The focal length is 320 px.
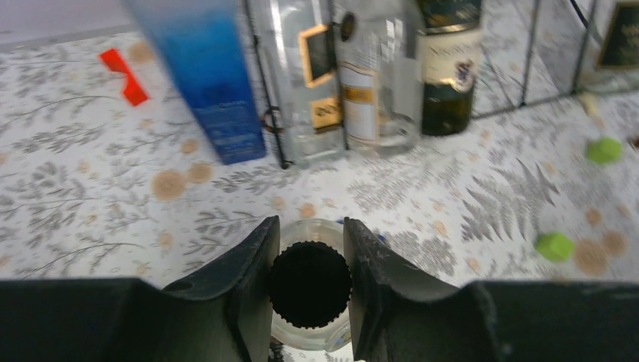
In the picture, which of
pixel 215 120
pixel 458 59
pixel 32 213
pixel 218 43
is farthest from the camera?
pixel 32 213

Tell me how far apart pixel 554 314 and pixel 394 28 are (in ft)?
1.085

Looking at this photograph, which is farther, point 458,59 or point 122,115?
point 122,115

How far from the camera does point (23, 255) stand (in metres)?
0.365

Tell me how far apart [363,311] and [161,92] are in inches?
17.28

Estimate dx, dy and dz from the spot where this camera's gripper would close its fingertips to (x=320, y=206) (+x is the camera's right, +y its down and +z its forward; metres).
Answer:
(0.002, 0.008, 0.254)

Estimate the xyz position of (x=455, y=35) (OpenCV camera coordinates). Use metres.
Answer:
(0.137, -0.152, 0.329)

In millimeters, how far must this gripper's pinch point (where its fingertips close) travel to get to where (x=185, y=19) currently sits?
145

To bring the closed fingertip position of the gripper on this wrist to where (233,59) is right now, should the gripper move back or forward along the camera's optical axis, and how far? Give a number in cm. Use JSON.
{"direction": "forward", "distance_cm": 8.8}

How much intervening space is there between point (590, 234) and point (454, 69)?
0.288 m

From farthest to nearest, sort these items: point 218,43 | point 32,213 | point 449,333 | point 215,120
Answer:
1. point 32,213
2. point 215,120
3. point 218,43
4. point 449,333

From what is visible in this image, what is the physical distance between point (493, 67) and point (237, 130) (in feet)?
1.296

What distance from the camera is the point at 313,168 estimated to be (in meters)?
0.417

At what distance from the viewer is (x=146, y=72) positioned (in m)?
0.442

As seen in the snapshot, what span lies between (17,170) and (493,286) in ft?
1.734

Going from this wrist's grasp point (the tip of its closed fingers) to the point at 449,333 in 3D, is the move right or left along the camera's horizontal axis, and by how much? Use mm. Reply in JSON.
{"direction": "right", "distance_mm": 20}

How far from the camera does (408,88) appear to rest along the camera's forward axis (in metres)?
0.355

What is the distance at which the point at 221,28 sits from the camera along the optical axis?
0.208m

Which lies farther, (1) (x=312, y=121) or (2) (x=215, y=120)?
(1) (x=312, y=121)

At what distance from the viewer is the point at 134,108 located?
0.425m

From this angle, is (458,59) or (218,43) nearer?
(218,43)

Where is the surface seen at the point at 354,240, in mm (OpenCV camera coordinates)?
(12, 20, 115)

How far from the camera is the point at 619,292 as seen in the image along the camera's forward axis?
0.111 ft

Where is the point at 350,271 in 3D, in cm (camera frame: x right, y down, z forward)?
(1.0, 2.9, 10.8)

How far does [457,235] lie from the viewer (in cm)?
40.3

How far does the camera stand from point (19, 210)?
379 mm

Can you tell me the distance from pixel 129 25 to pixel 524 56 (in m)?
0.592
